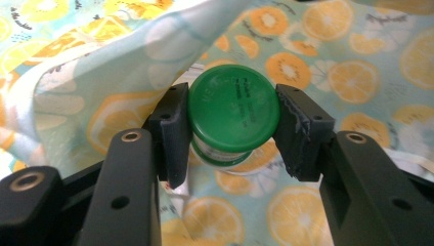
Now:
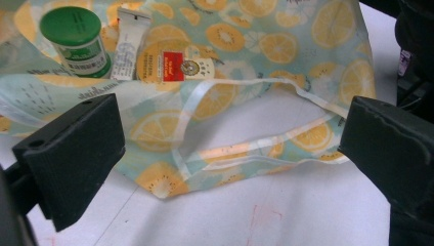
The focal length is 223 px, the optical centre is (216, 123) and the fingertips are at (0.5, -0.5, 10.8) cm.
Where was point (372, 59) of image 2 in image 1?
out of view
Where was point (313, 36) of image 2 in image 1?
[403, 69]
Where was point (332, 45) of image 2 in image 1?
[430, 84]
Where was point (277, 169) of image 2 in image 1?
out of view
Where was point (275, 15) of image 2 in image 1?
[349, 38]
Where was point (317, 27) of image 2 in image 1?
[411, 58]
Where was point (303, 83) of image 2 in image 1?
[387, 136]
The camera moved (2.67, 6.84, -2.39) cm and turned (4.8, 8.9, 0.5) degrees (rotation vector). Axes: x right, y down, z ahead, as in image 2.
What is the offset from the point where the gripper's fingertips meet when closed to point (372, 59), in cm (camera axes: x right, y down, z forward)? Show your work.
Match in image 1: out of view, so can't triangulate
Depth by eye ~ 22.9 cm
Right of the camera = (x - centre x) * depth / focal length = (372 - 216) * 22.9 / 223 = 16.0 cm
Down from the camera = (y - centre y) * depth / focal length = (59 - 123) * 22.9 / 223 = -6.6 cm
From the fingertips = (right, down, depth) - fingertips = (16.0, -6.6, 22.9) - (0.5, -0.5, 10.8) = (15.5, -6.1, 12.1) cm
Between the fingers? no
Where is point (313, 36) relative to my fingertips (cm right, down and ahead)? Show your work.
Match in image 1: (403, 69)
Lens distortion: small
Corrected for the turn = (403, 69) rotated by (-4.8, -8.9, -0.5) degrees = (348, 92)
Disparity in y = 92 - 36 = 56 px
Pixels from centre = 92 - 123 = -31 px
Depth = (focal length * move down - pixels from centre * move ahead) / disparity = (223 * 6.84 - (-31) * (-2.39)) / 56 = (1525.32 - 74.09) / 56 = 1451.23 / 56 = 25.9 cm
Right of the camera = (x - centre x) * depth / focal length = (313 - 216) * 25.9 / 223 = 11.3 cm
Down from the camera = (y - centre y) * depth / focal length = (36 - 123) * 25.9 / 223 = -10.1 cm
From the fingertips = (right, down, depth) - fingertips = (11.3, -10.1, 25.9) - (0.5, -0.5, 10.8) = (10.8, -9.6, 15.1) cm
Between the fingers? no
